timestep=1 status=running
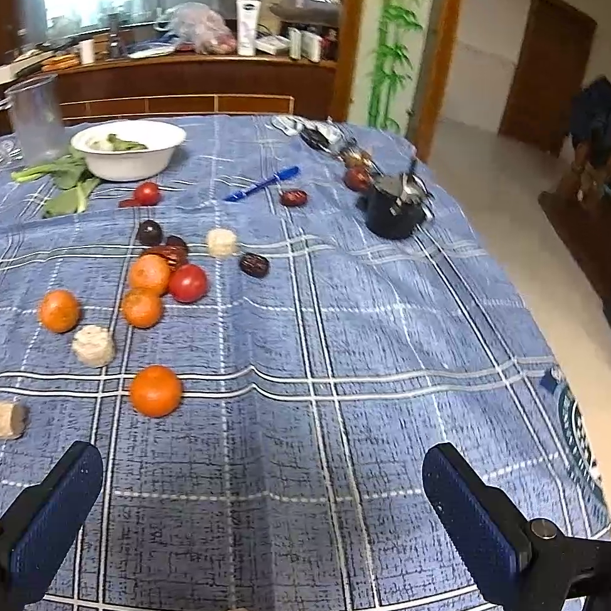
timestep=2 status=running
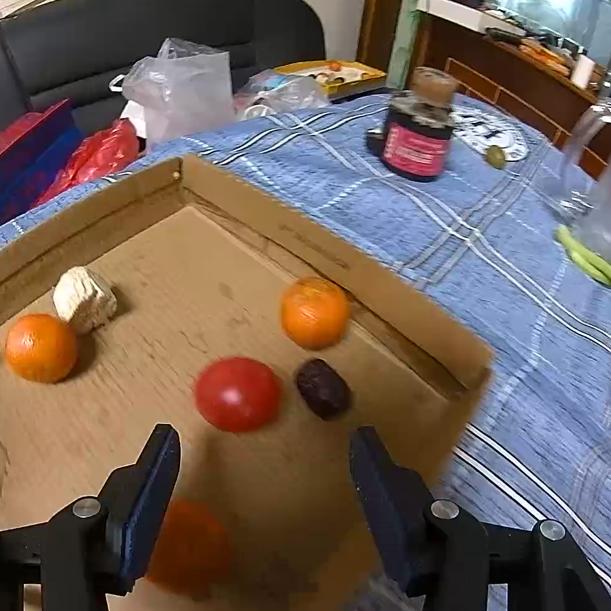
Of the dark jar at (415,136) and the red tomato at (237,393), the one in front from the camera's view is the red tomato.
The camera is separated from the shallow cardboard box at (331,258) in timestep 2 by 6.9 in.
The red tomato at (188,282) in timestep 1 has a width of 1.3 in.
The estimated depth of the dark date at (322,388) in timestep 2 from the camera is 5.9 in.
